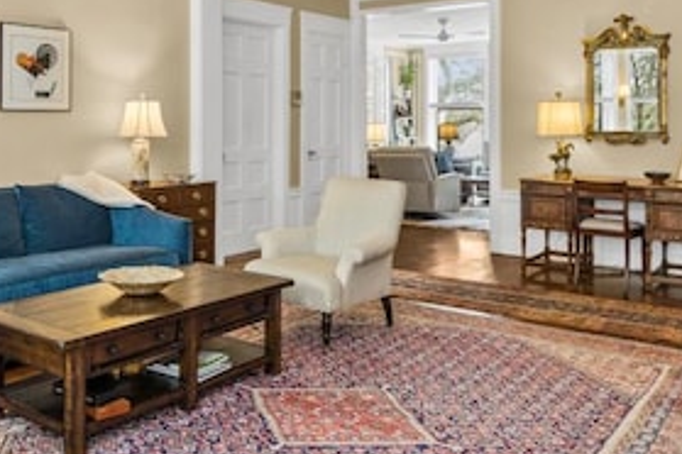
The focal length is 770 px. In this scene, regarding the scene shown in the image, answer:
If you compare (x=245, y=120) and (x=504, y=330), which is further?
(x=245, y=120)

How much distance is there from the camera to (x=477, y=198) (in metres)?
12.0

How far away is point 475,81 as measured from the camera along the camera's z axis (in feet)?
43.2

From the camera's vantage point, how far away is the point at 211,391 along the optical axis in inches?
138

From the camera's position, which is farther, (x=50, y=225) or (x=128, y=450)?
(x=50, y=225)

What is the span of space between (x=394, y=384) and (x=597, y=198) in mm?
3516

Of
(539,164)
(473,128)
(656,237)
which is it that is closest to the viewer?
(656,237)

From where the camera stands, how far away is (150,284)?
10.8 feet

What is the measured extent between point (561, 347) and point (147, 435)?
2.37 m

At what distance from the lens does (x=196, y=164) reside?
20.1ft

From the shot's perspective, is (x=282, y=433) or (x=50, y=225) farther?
(x=50, y=225)

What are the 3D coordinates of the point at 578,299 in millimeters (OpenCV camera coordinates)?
(1632, 470, 5734)

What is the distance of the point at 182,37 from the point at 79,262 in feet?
8.09

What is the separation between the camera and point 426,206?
32.9 feet

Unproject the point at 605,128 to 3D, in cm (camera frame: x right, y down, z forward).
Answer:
(224, -88, 683)

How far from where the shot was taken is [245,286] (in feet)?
11.9

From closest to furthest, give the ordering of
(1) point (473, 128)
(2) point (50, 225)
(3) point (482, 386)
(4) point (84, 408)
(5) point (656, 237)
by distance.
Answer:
(4) point (84, 408) → (3) point (482, 386) → (2) point (50, 225) → (5) point (656, 237) → (1) point (473, 128)

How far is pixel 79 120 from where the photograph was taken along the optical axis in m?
5.20

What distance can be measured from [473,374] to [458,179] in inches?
264

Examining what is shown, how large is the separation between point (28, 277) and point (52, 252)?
0.64 meters

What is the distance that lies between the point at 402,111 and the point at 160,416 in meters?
10.7

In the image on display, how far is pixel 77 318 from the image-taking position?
3.03 meters

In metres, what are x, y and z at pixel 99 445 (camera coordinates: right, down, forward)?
(-0.93, 0.82, 2.99)
